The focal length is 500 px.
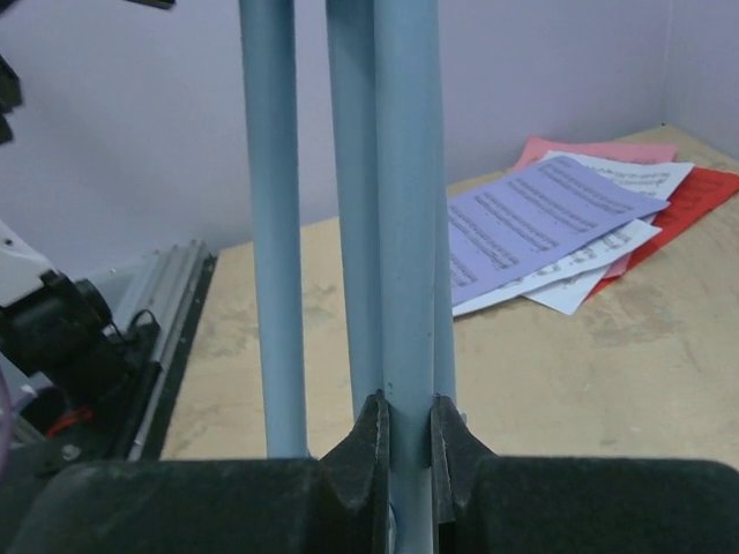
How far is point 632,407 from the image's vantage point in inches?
14.38

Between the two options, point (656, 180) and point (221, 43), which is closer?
point (656, 180)

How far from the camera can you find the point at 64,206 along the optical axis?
74.7cm

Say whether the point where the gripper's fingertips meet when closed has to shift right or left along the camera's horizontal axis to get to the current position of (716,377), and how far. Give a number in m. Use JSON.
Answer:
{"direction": "right", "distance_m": 0.258}

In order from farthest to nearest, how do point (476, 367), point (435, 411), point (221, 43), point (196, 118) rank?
1. point (196, 118)
2. point (221, 43)
3. point (476, 367)
4. point (435, 411)

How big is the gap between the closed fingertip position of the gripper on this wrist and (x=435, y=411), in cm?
2.7

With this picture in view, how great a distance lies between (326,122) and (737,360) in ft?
1.821

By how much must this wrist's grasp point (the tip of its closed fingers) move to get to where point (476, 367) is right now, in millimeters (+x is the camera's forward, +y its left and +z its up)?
(298, -84, -44)

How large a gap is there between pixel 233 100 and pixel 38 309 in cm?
35.5

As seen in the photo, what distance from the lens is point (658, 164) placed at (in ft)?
2.028

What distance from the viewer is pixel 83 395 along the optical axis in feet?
1.737

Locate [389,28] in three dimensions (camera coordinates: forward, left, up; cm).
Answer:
(10.1, -0.4, 5.0)

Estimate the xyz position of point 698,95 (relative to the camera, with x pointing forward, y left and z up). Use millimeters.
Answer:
(642, -450, 250)

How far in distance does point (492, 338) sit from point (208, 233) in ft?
1.655

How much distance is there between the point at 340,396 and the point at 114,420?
0.227 m

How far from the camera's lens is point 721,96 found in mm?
600

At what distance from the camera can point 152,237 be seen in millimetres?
791

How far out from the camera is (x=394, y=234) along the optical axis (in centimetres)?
11.2

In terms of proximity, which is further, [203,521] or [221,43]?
[221,43]

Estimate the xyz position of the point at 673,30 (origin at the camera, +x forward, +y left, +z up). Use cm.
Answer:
(65.9, -42.6, 34.6)

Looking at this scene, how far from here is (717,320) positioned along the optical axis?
0.404 metres

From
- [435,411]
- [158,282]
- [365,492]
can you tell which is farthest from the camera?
[158,282]

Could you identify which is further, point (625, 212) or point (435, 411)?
point (625, 212)

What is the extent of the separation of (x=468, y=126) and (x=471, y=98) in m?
0.039

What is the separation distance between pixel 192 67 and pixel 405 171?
0.642 m

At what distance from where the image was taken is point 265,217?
0.146 metres

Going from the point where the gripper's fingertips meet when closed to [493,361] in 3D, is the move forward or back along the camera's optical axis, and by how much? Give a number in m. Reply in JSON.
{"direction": "forward", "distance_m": 0.300}
